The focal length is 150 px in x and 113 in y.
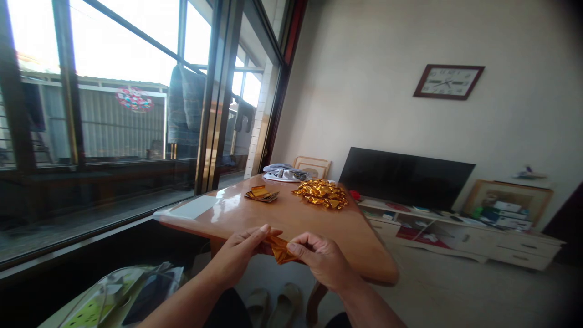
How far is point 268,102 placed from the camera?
1660mm

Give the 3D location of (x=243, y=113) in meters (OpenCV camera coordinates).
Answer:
(-0.955, -1.404, 2.830)

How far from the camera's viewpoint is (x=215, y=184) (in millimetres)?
1133

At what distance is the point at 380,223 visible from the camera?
5.288 ft

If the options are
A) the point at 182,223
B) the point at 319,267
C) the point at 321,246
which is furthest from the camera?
the point at 182,223

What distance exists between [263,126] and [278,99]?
0.430 meters

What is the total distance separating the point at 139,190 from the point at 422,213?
3.357 m

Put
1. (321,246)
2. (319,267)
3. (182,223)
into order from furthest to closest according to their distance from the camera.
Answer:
(182,223), (321,246), (319,267)

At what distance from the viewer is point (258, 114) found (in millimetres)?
1810

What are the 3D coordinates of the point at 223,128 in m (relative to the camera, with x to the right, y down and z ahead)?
(-0.469, -0.354, 0.975)

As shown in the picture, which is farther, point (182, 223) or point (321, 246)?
point (182, 223)

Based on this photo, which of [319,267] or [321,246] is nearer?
[319,267]

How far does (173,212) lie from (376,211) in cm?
185.4

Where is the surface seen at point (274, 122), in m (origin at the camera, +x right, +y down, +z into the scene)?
(-0.226, -0.735, 1.743)

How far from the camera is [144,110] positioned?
173.9cm

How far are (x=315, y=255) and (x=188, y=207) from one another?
0.591 metres

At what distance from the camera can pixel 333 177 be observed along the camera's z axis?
1863 millimetres

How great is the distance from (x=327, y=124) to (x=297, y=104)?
0.538 metres

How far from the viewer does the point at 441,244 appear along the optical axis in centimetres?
169.9

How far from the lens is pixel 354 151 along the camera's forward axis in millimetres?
5396

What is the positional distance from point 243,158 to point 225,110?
4.916 feet

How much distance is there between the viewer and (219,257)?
238 mm
